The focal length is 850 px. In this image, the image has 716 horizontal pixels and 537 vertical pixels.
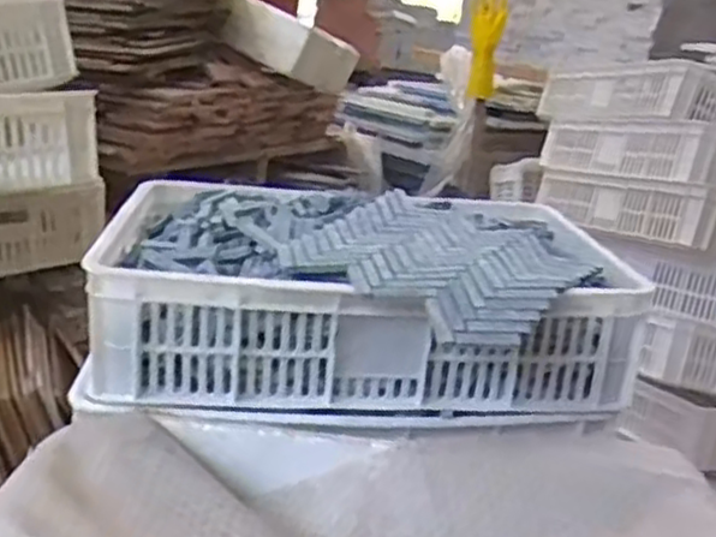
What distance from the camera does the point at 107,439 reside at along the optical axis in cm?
71.8

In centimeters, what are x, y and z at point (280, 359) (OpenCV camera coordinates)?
(-7.3, 8.6, 82.2)

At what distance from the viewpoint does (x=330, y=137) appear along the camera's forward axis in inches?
88.51

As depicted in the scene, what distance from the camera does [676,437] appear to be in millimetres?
1783

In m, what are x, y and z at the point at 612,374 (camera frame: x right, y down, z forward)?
(0.265, 0.110, 0.885)

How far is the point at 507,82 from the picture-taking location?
97.68 inches

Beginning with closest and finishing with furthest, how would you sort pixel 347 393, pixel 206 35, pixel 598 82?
pixel 347 393 < pixel 206 35 < pixel 598 82

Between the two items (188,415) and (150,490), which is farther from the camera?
(188,415)

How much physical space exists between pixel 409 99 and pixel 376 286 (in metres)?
1.82

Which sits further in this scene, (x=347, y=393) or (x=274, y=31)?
(x=274, y=31)

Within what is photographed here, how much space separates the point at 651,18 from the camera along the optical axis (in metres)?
2.53

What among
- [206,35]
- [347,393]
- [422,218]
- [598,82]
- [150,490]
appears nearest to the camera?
[150,490]

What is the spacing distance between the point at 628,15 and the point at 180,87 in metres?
1.51

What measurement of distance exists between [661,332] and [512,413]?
0.97m

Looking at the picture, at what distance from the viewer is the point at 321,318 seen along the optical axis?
802 millimetres

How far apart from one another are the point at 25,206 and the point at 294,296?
30.80 inches

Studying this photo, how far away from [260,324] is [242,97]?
1.06 meters

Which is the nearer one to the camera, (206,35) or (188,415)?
(188,415)

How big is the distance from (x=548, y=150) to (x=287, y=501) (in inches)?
69.52

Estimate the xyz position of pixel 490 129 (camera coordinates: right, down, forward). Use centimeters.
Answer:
(37.5, -39.4, 238.2)

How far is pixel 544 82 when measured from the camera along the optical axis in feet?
8.42

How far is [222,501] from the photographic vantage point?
69.8 cm

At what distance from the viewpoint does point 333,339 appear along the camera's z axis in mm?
815
